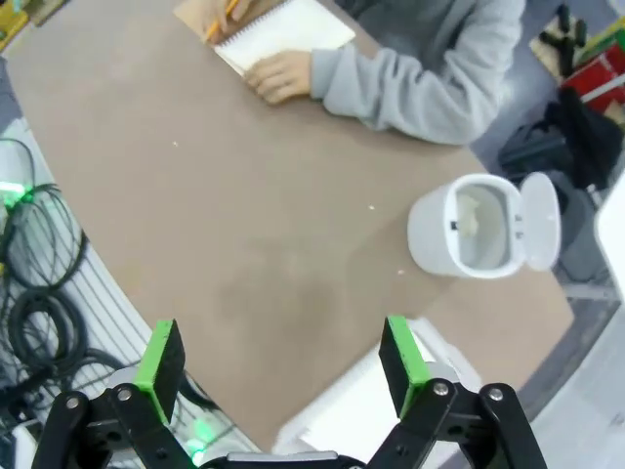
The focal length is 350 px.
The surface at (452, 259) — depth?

Approximately 41 centimetres.

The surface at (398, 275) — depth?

Approximately 54 centimetres.

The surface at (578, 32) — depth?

Approximately 160 centimetres.

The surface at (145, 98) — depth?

Approximately 52 centimetres.

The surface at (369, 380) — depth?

Approximately 52 centimetres.

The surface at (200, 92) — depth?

Approximately 53 centimetres.

